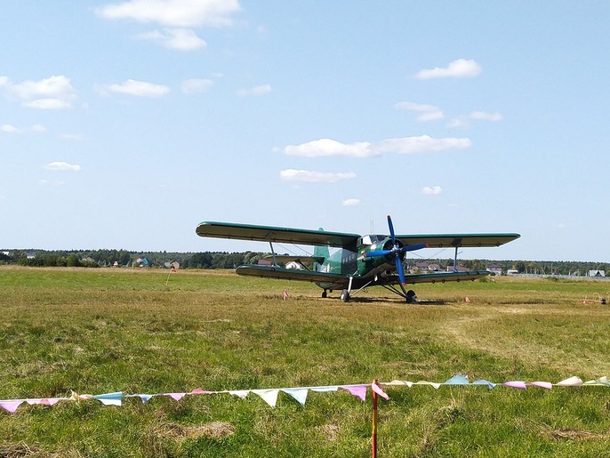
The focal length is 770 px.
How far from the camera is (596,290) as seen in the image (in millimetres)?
61649

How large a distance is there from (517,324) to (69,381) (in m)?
16.2

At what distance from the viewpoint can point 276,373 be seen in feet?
37.7

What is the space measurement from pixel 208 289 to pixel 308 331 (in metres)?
32.0

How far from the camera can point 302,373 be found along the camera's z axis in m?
11.6

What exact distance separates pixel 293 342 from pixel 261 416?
303 inches

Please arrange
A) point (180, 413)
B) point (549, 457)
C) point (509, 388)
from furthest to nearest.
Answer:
point (509, 388) > point (180, 413) > point (549, 457)

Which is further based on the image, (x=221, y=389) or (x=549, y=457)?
(x=221, y=389)

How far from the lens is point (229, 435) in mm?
7386

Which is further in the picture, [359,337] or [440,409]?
[359,337]

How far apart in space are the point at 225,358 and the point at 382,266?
937 inches

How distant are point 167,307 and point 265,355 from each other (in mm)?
15406

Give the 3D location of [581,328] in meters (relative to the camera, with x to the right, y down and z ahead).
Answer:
(7.86, 2.87, 21.63)

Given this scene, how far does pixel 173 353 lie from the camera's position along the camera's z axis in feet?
45.2

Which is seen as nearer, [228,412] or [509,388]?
[228,412]

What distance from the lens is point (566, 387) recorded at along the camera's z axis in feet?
32.2

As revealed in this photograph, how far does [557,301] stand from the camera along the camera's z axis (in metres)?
40.2

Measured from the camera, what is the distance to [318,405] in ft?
28.6

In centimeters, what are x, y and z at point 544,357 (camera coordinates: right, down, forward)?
(471, 254, 1493)

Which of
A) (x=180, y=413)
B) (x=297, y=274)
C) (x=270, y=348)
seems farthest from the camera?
(x=297, y=274)

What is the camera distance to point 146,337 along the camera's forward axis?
16598 millimetres

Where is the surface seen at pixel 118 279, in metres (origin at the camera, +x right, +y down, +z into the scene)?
(-15.35, 4.33, 63.90)

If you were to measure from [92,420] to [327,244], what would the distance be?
3216 cm
